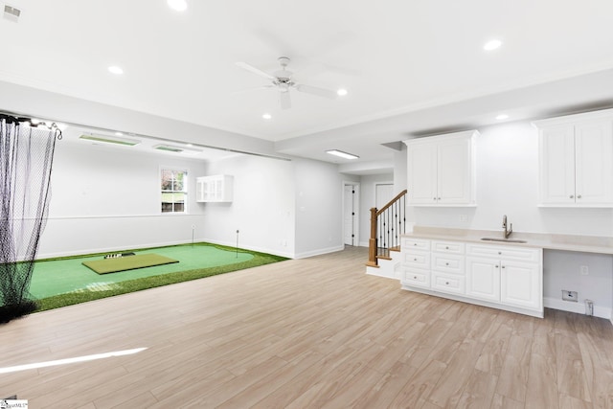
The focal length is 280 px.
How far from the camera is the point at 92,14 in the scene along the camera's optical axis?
7.40 feet

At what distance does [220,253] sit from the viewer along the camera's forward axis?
772 centimetres

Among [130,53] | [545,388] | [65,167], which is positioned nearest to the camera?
[545,388]

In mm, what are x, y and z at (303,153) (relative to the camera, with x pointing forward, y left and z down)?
(6559, 78, -1179)

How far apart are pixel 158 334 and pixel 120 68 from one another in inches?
117

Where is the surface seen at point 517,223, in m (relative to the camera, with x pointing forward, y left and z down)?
(4.08, -3.05, 0.28)

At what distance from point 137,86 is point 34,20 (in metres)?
1.27

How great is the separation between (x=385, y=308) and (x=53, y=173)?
8.23m

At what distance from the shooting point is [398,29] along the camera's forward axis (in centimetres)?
241

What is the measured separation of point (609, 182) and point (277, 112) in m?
4.32

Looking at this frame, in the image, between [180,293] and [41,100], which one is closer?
[41,100]

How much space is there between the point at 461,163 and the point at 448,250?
51.7 inches

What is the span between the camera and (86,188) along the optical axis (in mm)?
7379

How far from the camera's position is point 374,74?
3238 mm

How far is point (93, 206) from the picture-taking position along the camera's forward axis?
7.52 metres

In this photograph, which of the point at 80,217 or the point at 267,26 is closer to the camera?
the point at 267,26

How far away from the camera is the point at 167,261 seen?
6.43 metres

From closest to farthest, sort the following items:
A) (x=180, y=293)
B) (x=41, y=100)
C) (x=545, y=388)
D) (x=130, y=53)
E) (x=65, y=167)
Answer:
1. (x=545, y=388)
2. (x=130, y=53)
3. (x=41, y=100)
4. (x=180, y=293)
5. (x=65, y=167)

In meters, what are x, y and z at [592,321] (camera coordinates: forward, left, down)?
(3.41, -3.45, 1.41)

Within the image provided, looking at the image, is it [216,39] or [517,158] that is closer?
[216,39]

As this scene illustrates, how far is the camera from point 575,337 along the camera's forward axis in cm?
300

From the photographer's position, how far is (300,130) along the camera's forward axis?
18.5 ft

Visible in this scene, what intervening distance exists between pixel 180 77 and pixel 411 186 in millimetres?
3730
